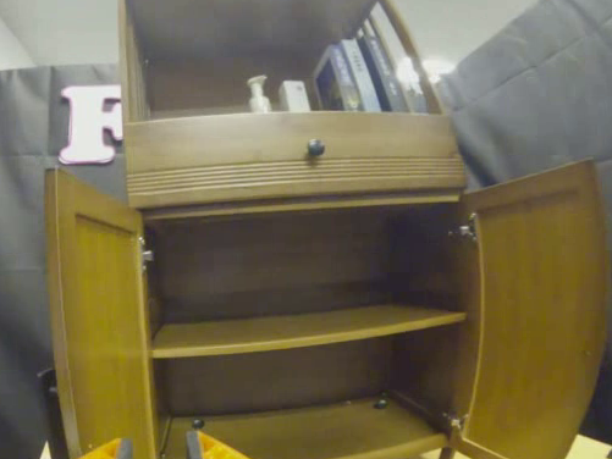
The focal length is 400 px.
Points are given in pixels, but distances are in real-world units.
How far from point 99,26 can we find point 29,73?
144.2cm

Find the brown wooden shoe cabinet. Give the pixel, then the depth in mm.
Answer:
[291,169], 595 mm

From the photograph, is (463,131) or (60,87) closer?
(60,87)

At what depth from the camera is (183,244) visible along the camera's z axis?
2.842 feet

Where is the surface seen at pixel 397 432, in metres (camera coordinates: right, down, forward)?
(0.247, 0.484, 0.750)

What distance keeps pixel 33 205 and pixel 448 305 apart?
1180 millimetres

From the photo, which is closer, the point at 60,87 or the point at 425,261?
the point at 425,261

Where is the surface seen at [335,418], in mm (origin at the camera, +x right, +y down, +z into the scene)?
(110, 511, 868)

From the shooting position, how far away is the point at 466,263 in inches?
27.47

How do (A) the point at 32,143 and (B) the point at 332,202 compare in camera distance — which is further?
(A) the point at 32,143

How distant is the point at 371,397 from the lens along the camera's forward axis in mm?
984

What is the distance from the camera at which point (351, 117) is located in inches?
25.47

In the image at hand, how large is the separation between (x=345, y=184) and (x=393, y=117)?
188 mm

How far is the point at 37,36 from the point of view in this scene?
2.002 metres

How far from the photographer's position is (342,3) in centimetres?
85.6

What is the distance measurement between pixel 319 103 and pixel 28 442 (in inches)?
56.13

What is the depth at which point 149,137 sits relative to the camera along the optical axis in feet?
1.824

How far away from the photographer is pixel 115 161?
1144 mm
